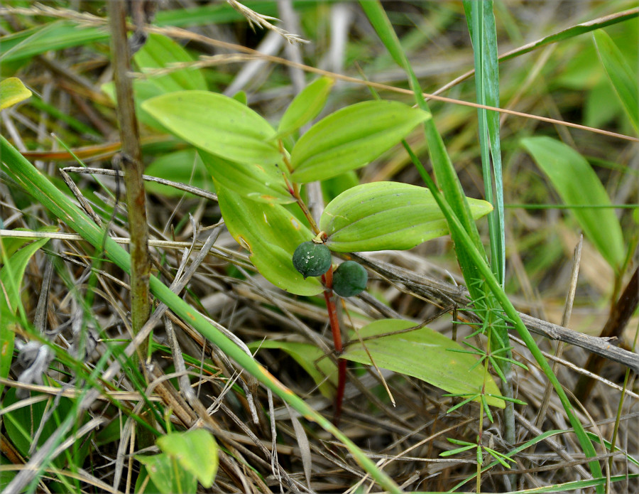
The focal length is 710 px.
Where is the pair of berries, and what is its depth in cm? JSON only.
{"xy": [321, 264], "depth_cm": 16.2}
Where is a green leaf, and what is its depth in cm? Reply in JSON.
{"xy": [386, 217], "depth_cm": 16.6}
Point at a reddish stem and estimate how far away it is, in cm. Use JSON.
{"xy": [336, 344], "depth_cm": 18.8}
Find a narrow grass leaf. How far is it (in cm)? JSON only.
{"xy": [466, 227], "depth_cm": 16.8}
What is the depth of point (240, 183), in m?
0.160
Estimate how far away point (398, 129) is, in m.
0.145
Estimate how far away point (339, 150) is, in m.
0.152
